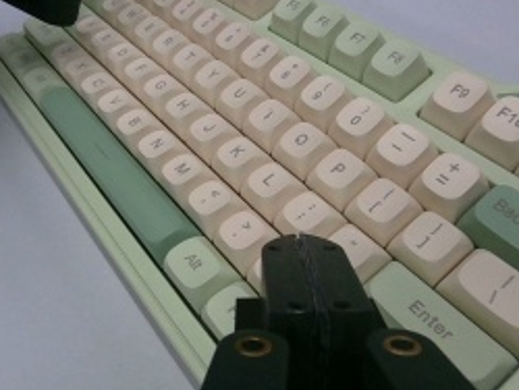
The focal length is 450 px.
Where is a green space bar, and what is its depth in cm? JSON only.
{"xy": [160, 225], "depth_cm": 15.5}
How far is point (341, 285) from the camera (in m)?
0.080
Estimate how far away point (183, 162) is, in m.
0.167
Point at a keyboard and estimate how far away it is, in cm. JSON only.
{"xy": [239, 119], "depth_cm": 17.6}
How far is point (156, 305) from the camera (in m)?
0.146
